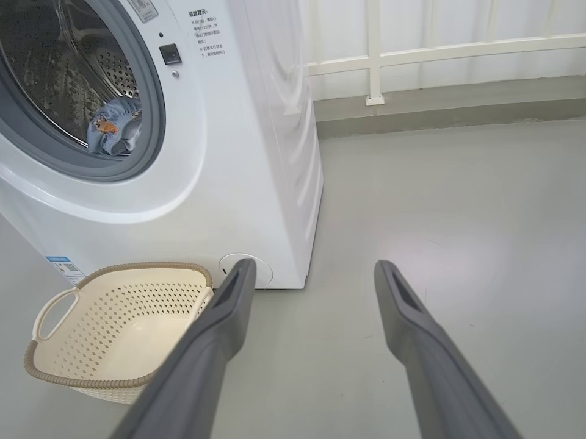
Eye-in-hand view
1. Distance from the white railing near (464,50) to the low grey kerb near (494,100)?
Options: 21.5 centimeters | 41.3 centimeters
21.5 centimeters
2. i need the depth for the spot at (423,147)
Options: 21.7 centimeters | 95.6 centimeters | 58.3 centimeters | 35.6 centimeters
95.6 centimeters
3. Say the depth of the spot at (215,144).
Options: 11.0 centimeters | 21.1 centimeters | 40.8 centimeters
40.8 centimeters
